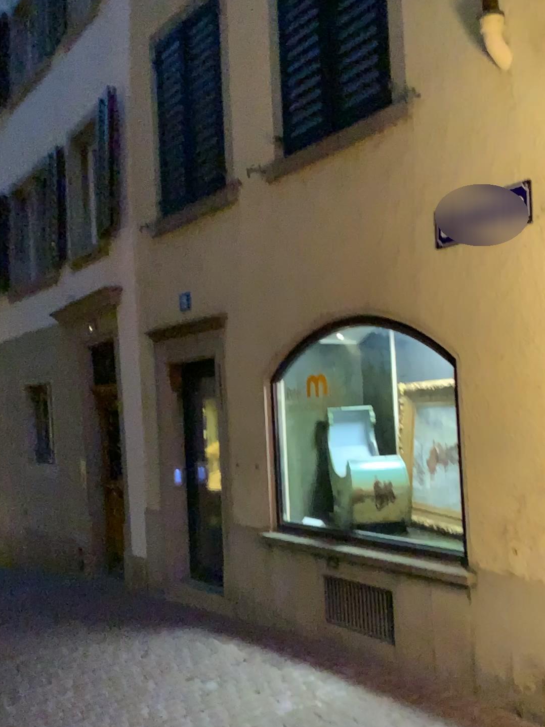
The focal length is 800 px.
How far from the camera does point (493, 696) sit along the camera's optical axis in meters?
3.98

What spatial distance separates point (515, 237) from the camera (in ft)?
12.8

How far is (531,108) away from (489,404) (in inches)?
57.2

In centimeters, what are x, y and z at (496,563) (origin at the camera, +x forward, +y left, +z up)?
(401, -113, -101)

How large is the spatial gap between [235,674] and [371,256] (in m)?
2.69

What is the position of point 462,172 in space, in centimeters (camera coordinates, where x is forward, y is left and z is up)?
(421, -100, 100)

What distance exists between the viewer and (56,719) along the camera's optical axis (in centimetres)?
447

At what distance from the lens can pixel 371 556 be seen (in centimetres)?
479

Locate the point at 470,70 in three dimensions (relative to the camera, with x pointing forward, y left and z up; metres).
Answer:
(4.18, -1.03, 1.53)

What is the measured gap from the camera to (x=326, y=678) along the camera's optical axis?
15.5ft

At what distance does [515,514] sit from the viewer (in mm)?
3894

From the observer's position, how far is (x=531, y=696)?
12.4ft

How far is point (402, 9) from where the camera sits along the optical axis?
4.63m

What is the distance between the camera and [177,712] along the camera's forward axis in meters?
4.37
